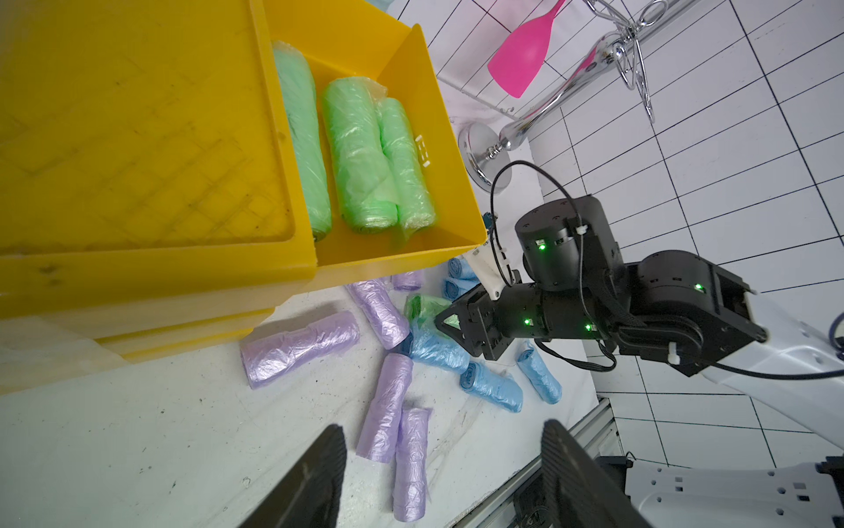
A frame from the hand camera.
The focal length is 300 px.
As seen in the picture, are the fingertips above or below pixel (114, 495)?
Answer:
Above.
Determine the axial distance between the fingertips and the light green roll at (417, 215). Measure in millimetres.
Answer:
163 millimetres.
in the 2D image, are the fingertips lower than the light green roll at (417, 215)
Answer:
Yes.
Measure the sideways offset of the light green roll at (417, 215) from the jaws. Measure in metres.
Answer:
0.014 metres left.
